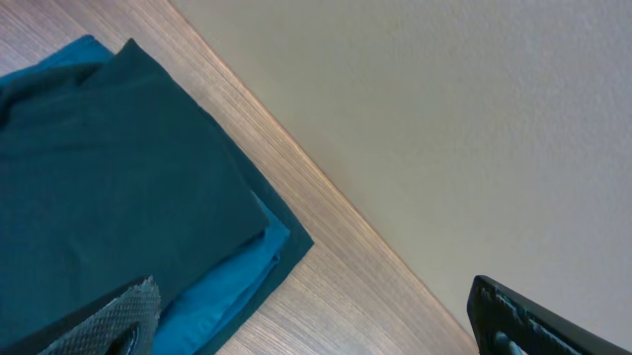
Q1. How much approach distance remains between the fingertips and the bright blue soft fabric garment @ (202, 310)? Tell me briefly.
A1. About 0.119 m, forward only.

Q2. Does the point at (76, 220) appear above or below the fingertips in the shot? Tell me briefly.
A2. The point at (76, 220) appears above the fingertips in the shot.

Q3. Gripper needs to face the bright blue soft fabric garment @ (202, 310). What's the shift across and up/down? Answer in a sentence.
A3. Slide 0.094 m to the left and 0.144 m down.

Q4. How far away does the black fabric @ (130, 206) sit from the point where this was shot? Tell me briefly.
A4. Around 0.219 m.

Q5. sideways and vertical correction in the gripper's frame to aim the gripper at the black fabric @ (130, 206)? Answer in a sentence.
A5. The in-plane displacement from the gripper axis to the black fabric @ (130, 206) amounts to 0.127 m to the left and 0.042 m down.

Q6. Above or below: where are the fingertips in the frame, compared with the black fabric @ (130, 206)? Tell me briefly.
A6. The fingertips appear below the black fabric @ (130, 206) in the frame.

